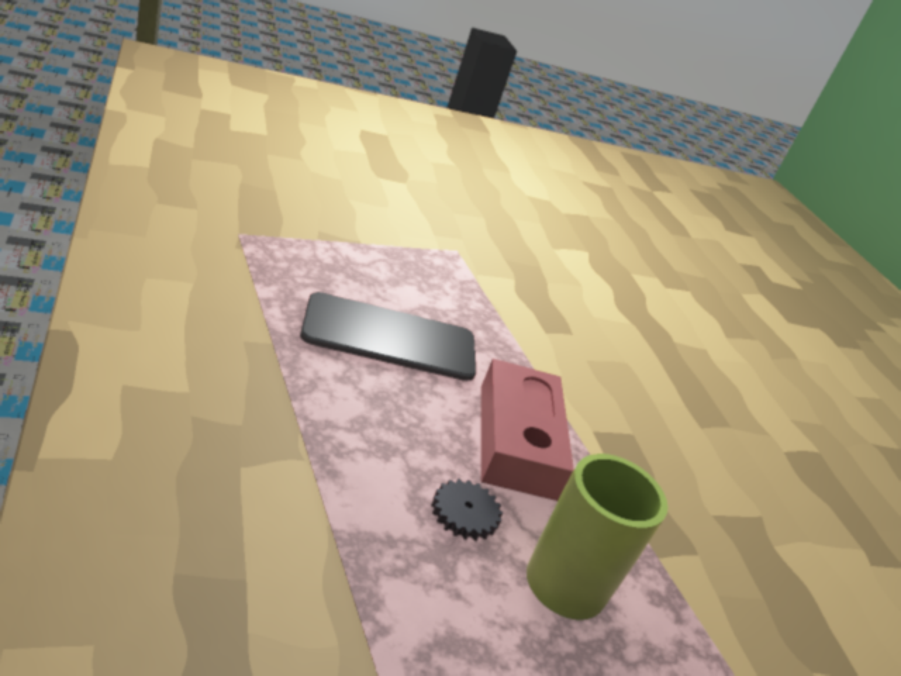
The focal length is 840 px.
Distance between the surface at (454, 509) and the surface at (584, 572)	10.6 cm
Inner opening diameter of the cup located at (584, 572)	5.2 cm
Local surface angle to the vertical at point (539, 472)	0°
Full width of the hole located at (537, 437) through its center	2.3 cm
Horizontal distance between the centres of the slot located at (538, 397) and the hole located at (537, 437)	5.1 cm
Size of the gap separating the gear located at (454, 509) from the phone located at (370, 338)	12.8 cm
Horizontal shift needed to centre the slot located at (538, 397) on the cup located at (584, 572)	15.8 cm
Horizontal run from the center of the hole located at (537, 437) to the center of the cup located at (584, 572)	10.9 cm
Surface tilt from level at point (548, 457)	1°
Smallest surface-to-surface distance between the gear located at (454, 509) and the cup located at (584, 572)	3.0 cm
